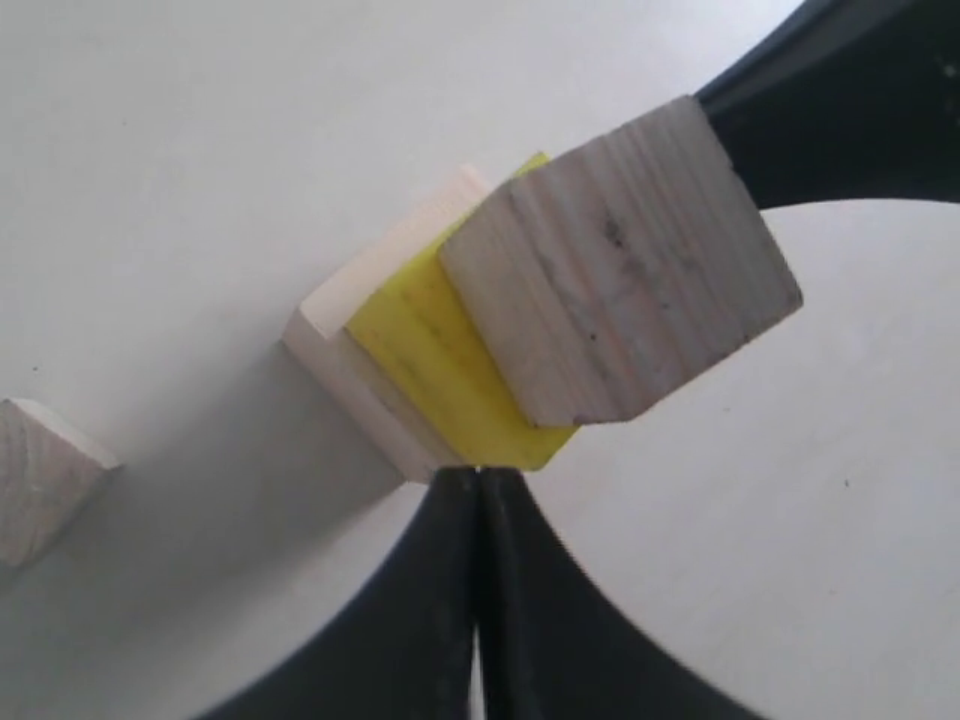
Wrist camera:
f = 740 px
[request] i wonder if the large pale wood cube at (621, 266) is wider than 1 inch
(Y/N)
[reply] Y
